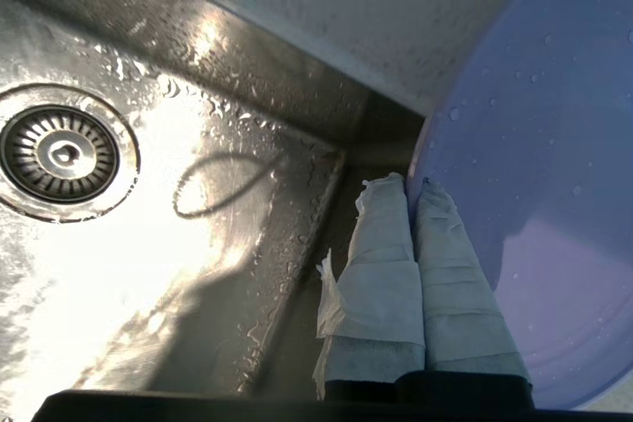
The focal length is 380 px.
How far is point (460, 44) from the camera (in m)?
0.200
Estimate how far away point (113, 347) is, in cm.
37.1
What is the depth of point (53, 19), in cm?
31.5
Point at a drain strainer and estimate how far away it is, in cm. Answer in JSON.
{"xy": [57, 148], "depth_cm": 33.6}
